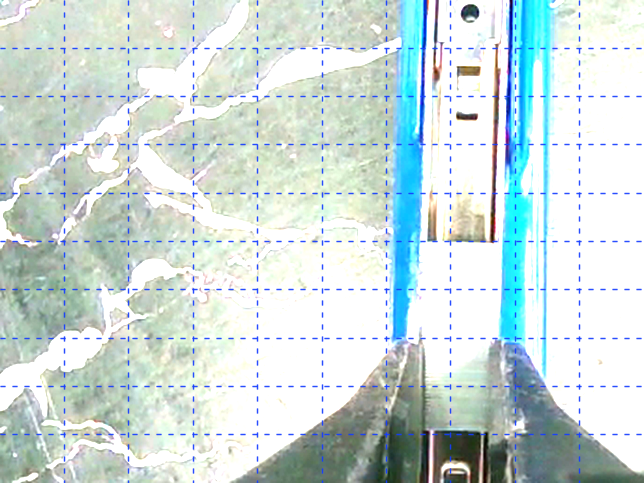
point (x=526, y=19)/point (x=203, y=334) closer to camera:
point (x=526, y=19)
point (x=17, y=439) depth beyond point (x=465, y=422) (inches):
3
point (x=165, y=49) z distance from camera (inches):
8
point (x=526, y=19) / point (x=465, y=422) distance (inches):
3
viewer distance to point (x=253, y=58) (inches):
8
